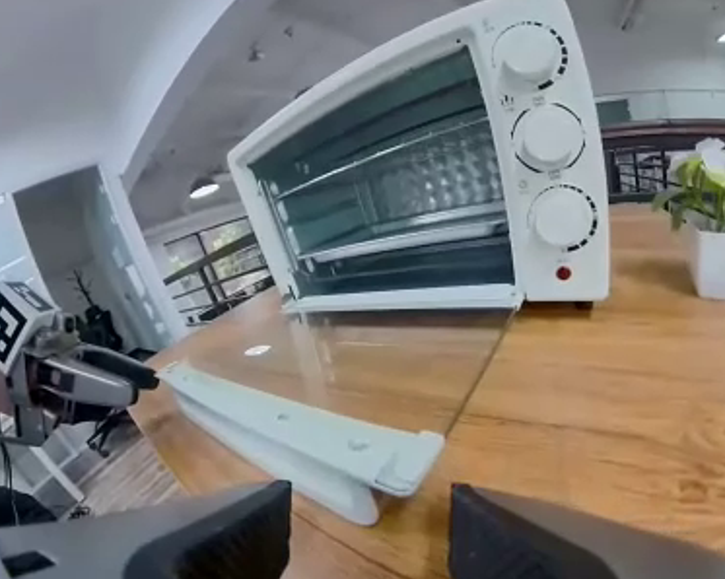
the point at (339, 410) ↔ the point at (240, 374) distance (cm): 18.8
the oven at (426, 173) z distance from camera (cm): 51.0
